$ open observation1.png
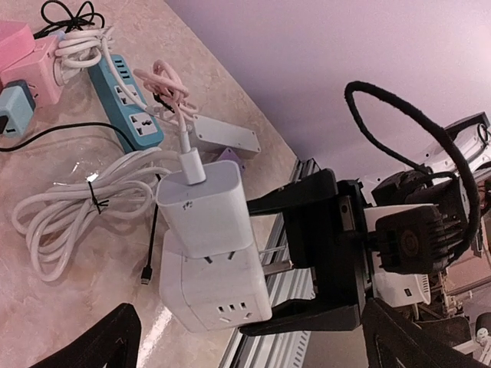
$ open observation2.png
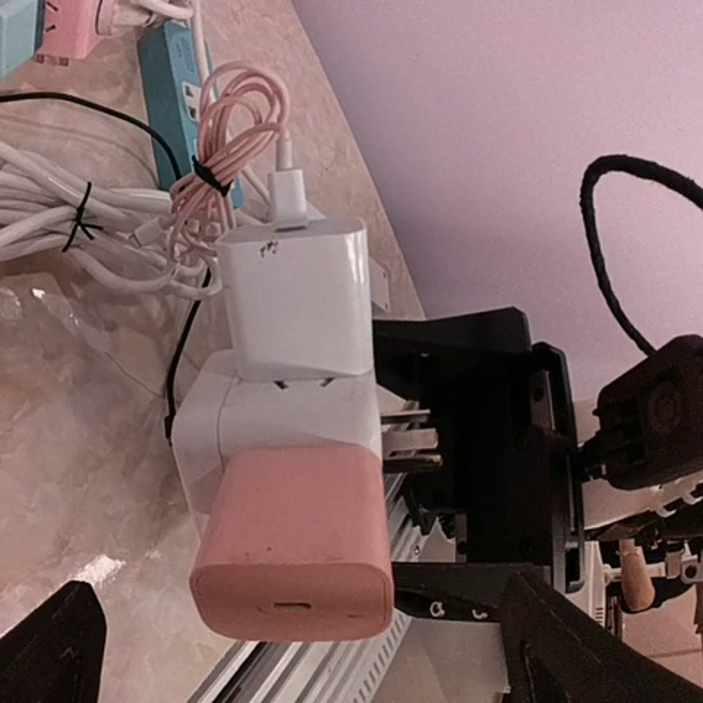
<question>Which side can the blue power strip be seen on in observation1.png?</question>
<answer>Left.</answer>
